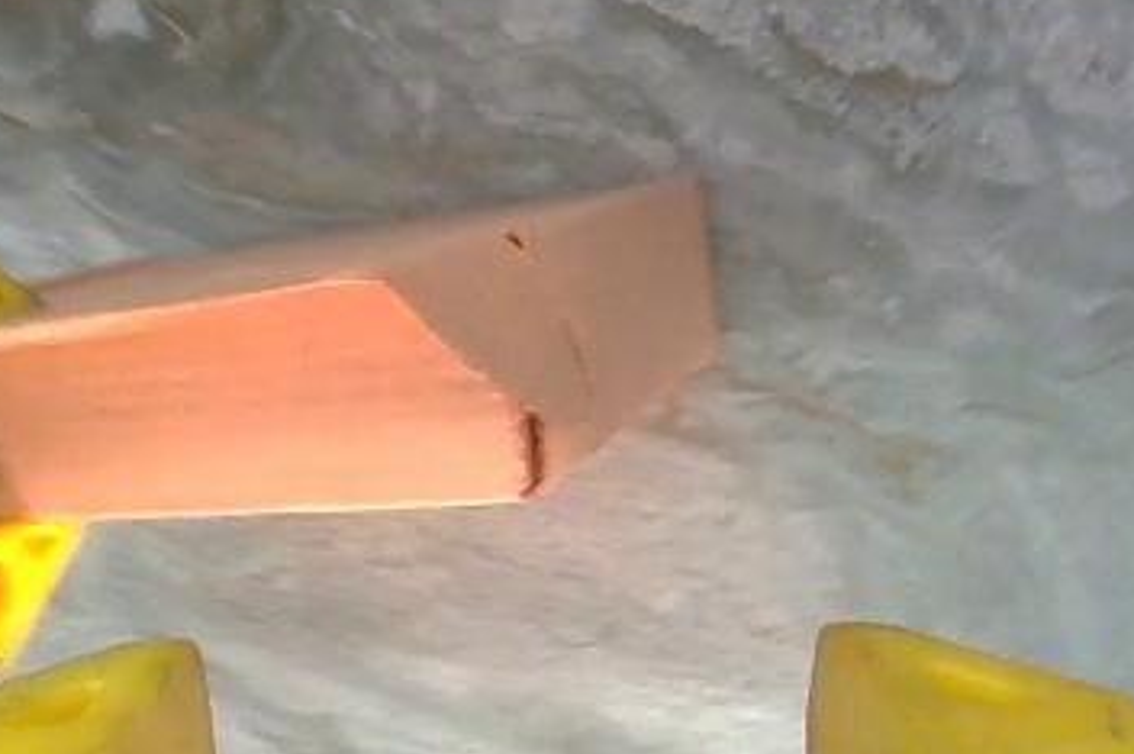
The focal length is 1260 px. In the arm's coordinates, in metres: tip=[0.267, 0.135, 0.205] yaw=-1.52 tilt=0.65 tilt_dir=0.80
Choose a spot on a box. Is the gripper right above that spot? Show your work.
Box: at (336, 362)
Going straight down, the gripper lands at: (924, 397)
Gap right in the image ≈ -0.070 m
Gap up in the image ≈ 0.016 m
Image right, in the arm's axes = (cos(yaw), sin(yaw)) = (cos(-1.52), sin(-1.52)) = (0.051, -0.999)
Image up, in the arm's axes = (-sin(yaw), cos(yaw)) = (0.999, 0.051)
Move = gap right × image right + gap up × image up = -0.070 × (0.051, -0.999) + 0.016 × (0.999, 0.051) = (0.012, 0.071) m
New position = tip + move = (0.267, 0.135) + (0.012, 0.071) = (0.279, 0.206) m
Distance to move = √(0.012² + 0.071²) = 0.072 m
Lined up (within 0.02 m)? 0.072 ≥ 0.02, so no
